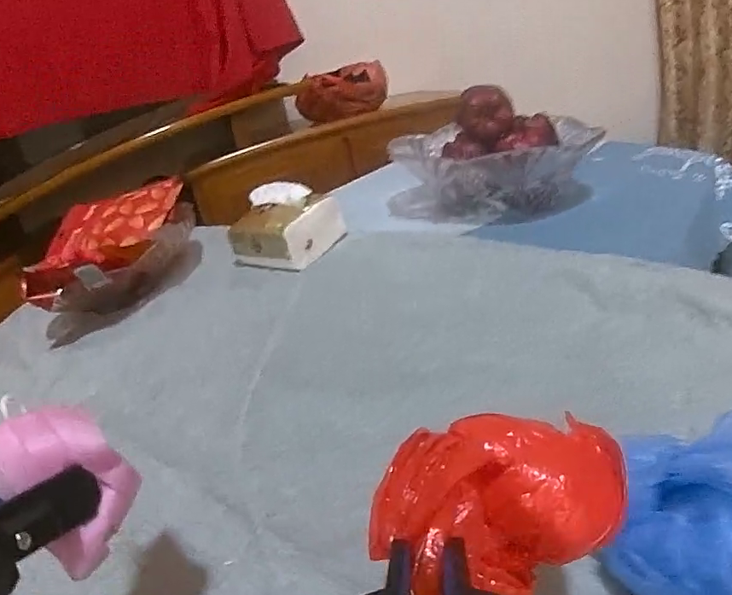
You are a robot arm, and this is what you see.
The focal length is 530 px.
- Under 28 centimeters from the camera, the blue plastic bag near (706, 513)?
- yes
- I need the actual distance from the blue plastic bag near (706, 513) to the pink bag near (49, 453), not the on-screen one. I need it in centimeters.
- My estimate is 22.8 centimeters.
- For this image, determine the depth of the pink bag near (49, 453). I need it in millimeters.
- The camera is 144 millimeters from the pink bag near (49, 453).
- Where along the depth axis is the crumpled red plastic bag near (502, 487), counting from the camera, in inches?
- 4.8 inches or so.
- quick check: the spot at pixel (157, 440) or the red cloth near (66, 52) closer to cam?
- It looks like the spot at pixel (157, 440) is nearer.
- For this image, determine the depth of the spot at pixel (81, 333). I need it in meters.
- Roughly 0.607 meters.
